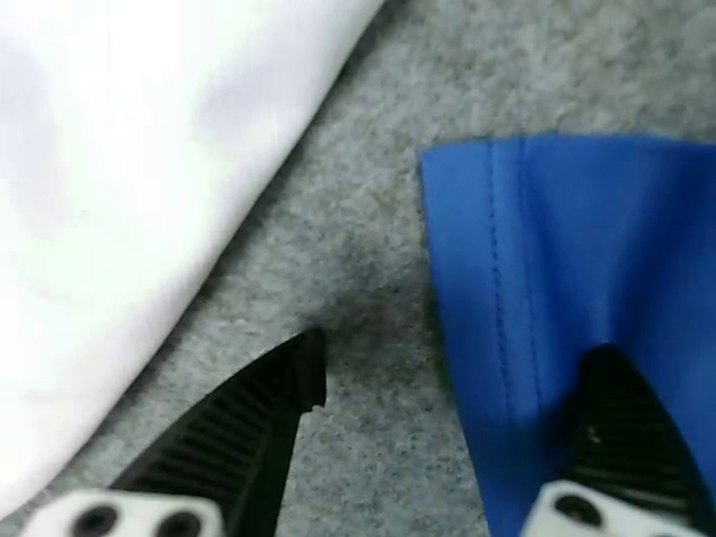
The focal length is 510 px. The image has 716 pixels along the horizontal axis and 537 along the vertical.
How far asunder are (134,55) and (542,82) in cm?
7.2

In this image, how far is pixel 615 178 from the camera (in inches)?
3.87

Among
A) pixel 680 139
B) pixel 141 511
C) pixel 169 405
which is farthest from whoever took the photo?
pixel 169 405

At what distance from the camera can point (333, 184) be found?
10.1cm

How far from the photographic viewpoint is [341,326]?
0.376 ft

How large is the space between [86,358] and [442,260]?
0.272 ft

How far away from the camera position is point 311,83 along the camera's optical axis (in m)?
0.09

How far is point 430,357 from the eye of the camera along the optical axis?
0.389ft

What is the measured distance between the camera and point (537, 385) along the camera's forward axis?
0.11m

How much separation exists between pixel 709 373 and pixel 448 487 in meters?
0.07

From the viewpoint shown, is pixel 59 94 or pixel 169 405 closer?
pixel 59 94

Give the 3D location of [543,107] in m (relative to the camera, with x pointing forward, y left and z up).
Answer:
(0.094, -0.037, 0.029)

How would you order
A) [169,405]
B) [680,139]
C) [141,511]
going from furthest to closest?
[169,405] > [680,139] > [141,511]

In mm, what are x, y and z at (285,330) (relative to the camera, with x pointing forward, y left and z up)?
(116, 13, -15)

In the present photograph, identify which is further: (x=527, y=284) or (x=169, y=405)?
(x=169, y=405)

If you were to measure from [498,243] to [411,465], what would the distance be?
6.7 cm

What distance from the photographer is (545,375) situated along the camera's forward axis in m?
0.11

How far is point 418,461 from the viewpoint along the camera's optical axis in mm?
132

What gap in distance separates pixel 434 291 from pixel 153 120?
66 millimetres

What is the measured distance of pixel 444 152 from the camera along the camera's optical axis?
0.318ft

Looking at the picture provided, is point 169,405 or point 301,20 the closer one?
point 301,20

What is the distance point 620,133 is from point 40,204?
0.11m

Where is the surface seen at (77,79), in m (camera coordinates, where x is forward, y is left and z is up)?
(0.091, 0.047, 0.033)
